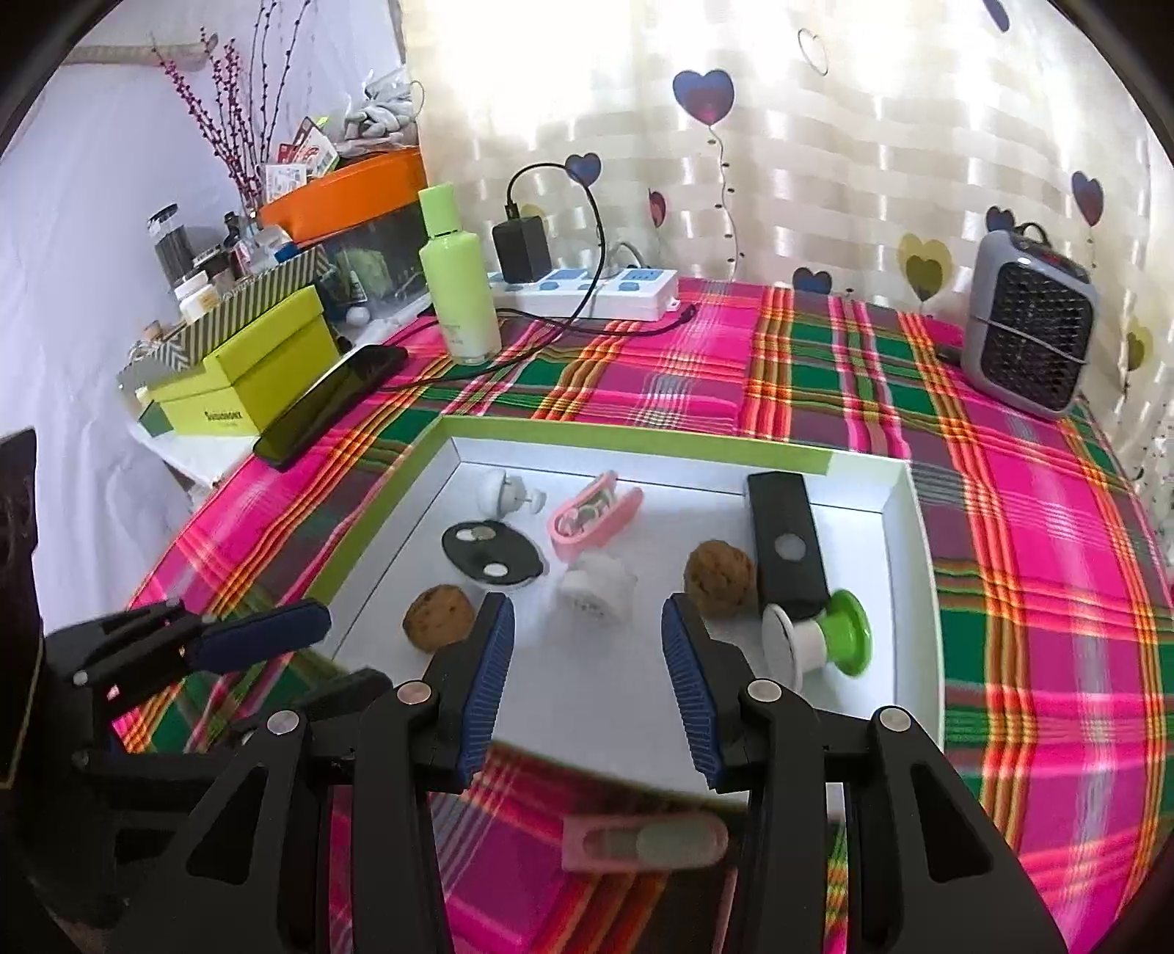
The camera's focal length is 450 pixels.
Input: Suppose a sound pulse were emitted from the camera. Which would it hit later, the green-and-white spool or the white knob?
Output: The white knob
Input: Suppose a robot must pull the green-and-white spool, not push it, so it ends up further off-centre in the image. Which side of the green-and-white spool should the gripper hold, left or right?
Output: Right
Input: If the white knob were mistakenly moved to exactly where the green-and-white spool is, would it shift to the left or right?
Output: Right
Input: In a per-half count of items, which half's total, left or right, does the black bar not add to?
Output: Left
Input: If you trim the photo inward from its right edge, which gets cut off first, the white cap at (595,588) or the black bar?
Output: The black bar
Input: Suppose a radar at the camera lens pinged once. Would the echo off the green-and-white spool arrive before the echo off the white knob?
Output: Yes
